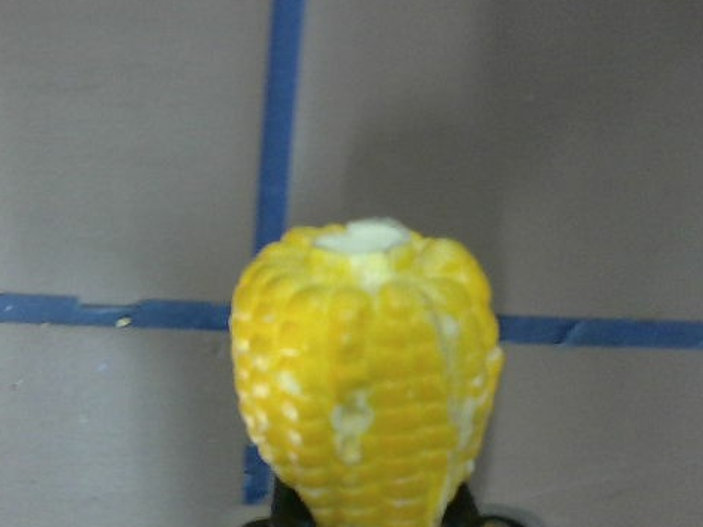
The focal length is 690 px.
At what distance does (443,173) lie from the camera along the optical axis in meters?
0.234

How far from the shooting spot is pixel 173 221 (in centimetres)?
23.0

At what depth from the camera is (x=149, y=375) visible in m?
0.245

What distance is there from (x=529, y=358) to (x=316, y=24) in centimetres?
13.9

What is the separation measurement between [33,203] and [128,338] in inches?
2.23

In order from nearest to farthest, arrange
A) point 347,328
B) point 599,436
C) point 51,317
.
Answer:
point 347,328, point 51,317, point 599,436

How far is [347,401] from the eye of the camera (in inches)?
4.63

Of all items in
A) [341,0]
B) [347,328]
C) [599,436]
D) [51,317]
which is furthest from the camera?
[599,436]

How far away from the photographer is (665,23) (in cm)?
22.5

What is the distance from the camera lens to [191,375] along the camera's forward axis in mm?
246

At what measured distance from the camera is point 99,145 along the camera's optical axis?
221 mm

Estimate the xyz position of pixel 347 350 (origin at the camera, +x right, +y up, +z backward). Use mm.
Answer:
(-1, -15, -117)

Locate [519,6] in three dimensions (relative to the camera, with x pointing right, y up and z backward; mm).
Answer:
(53, 82, -220)

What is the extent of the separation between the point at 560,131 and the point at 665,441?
126 millimetres

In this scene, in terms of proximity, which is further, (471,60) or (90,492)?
(90,492)

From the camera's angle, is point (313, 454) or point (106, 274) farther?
point (106, 274)

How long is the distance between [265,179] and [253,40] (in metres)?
0.045

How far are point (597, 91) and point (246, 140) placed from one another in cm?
11.7

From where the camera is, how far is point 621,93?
231mm

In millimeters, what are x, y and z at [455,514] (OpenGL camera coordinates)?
(18, -43, -123)

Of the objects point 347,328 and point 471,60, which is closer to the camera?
point 347,328

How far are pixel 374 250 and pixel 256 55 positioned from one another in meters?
0.113

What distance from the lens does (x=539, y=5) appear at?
22.0 cm
